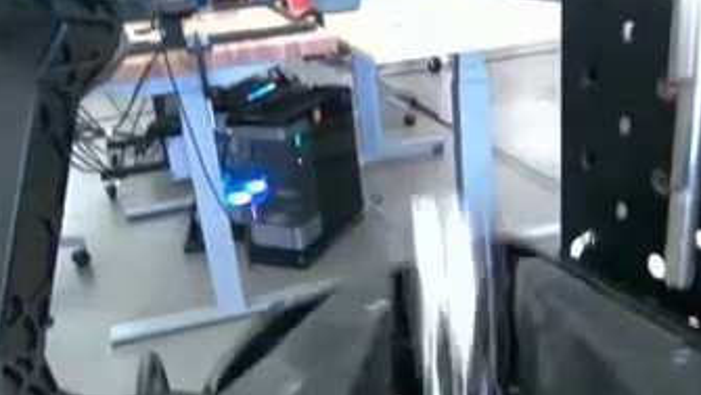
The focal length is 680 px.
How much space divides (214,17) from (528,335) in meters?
2.286

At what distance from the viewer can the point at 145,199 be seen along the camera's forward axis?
309.5cm

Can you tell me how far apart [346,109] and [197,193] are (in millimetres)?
731

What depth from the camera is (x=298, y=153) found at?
221.7cm

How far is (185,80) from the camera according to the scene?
1.823 metres

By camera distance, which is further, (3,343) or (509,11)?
(509,11)

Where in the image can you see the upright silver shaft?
(446,262)

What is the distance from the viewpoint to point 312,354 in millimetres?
74

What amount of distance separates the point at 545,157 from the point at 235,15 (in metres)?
1.484

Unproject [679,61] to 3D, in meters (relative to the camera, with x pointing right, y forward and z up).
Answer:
(0.064, 0.127, 0.026)

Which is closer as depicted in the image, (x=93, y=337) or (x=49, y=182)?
(x=49, y=182)

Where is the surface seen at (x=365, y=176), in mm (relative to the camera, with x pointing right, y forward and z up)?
(68, 3002, 93)

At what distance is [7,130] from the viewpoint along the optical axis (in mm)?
371

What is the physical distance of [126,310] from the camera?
7.179 ft

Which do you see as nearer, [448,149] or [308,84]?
[308,84]

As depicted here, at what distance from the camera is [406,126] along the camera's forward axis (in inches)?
131.04

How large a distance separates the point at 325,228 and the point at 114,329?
76.2cm

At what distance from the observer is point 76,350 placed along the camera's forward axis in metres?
2.011
